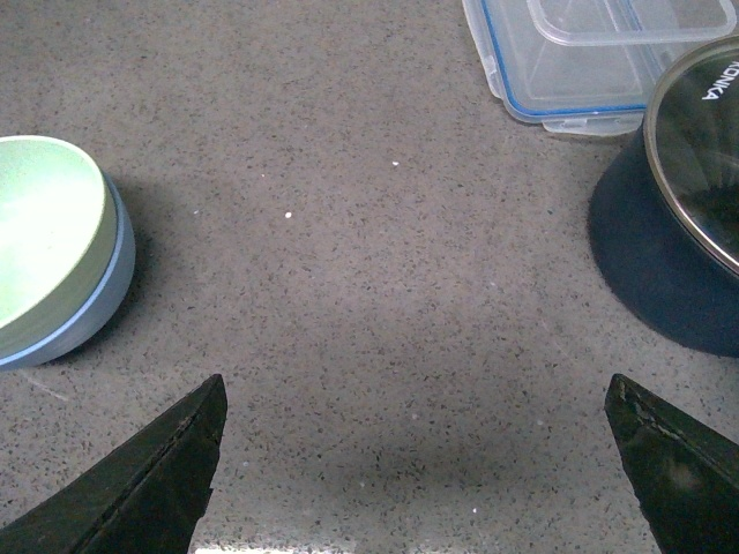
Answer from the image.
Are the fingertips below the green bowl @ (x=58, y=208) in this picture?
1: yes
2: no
1: yes
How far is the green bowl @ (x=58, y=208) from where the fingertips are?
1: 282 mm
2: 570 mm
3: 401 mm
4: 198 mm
1: 282 mm
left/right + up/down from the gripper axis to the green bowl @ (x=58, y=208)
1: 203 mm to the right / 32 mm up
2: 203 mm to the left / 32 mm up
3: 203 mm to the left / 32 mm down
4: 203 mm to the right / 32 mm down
3: 203 mm to the left / 32 mm down
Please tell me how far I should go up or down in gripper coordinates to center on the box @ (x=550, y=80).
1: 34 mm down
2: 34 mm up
2: 34 mm up
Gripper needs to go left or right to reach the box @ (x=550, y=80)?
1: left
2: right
2: right
